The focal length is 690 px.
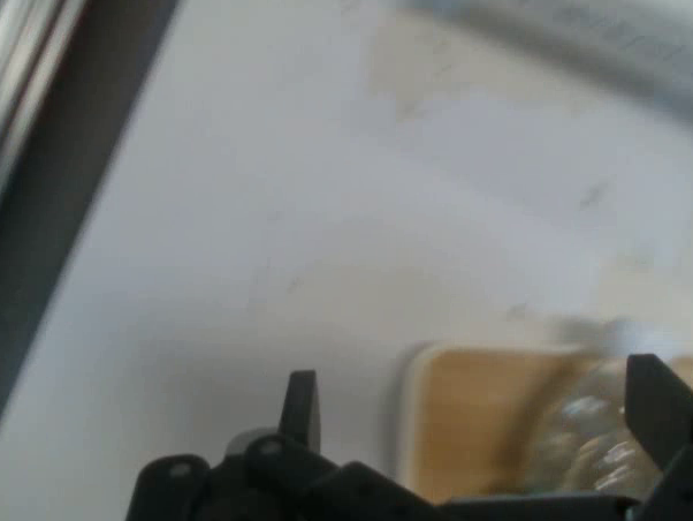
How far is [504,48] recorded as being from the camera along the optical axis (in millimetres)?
409

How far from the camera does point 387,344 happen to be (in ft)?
1.29

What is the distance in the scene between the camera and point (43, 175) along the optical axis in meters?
0.39

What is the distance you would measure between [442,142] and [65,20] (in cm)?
21.8

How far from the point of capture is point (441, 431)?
15.50 inches

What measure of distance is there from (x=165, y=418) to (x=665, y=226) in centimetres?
29.2

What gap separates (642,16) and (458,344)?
0.648 feet

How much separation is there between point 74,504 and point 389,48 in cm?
30.9

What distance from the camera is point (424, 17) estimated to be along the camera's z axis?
0.41 meters

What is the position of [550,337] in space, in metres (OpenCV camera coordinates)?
(0.113, 0.043, 0.388)

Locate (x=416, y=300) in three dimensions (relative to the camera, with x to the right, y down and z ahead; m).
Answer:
(0.040, 0.023, 0.401)

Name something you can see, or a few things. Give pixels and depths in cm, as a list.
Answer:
- blurred bottle (583, 435): 32.9 cm

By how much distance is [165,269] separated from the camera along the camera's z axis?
38.5cm

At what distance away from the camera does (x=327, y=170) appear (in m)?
0.40

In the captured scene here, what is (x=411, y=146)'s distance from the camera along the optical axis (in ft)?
1.33
